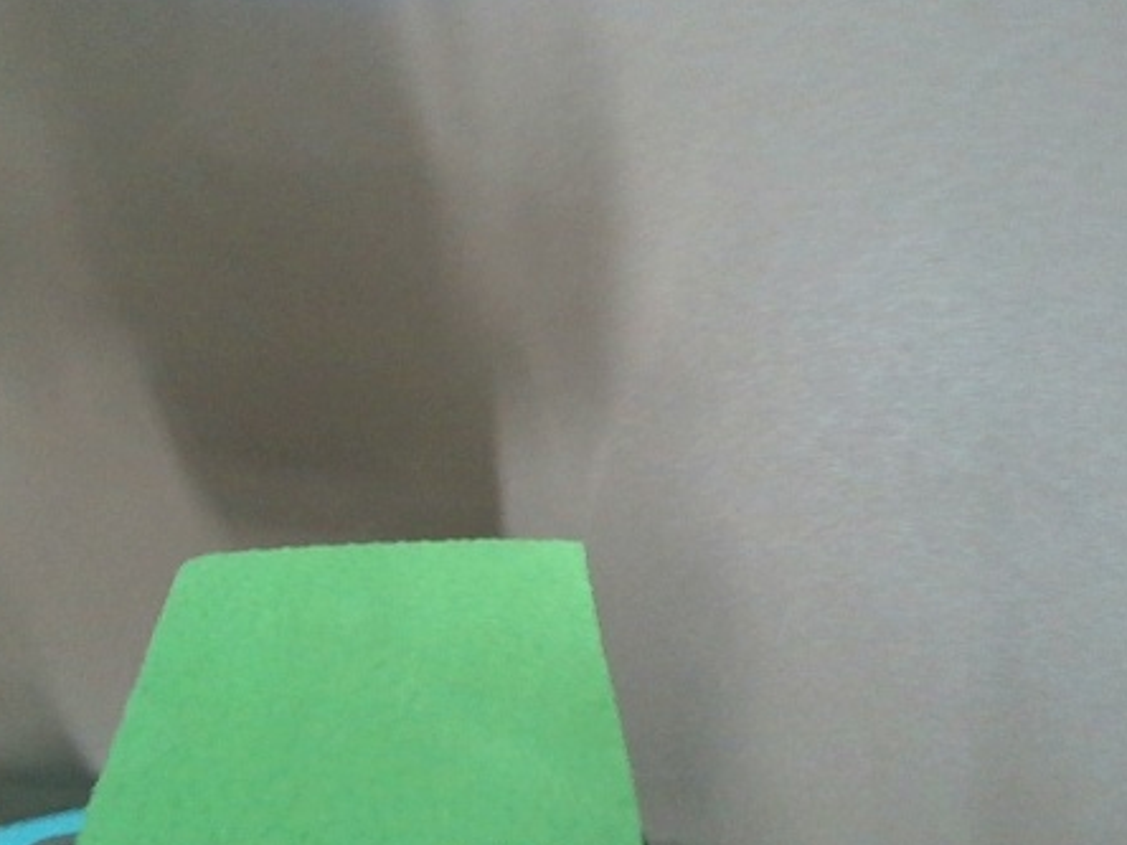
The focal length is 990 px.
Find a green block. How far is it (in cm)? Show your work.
Location: (364, 833)
Edges: (95, 791), (630, 791)
Span in pixels = 630 - 95 = 535 px
True span ~ 6.0 cm
Depth = focal length * true span / span in pixels = 990 * 6.0 / 535 = 11.1 cm
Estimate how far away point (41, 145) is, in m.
0.192
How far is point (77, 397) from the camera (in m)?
0.212
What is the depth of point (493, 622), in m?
0.132
